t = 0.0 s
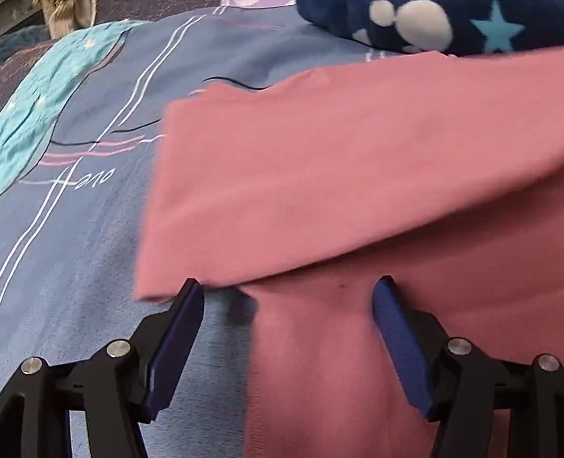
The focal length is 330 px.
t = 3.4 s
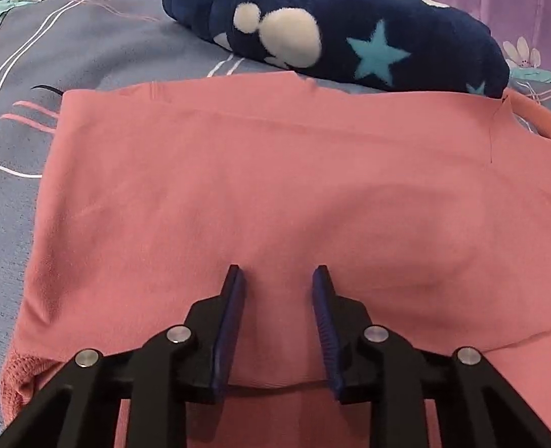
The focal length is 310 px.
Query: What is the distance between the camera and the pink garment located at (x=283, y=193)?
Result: 5.4 inches
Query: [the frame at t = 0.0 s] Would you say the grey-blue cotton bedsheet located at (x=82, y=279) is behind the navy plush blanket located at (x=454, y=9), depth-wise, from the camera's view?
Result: Nope
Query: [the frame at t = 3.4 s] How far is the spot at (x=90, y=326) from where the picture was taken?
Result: 3.7 inches
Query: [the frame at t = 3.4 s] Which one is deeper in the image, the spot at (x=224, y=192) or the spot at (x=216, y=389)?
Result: The spot at (x=224, y=192)
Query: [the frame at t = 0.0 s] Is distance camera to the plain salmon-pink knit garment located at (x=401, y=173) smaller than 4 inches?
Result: Nope
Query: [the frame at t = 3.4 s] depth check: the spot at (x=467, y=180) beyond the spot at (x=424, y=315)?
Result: Yep
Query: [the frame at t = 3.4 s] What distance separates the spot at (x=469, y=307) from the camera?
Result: 4.4 inches
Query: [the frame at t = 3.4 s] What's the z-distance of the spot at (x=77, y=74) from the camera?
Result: 7.3 inches
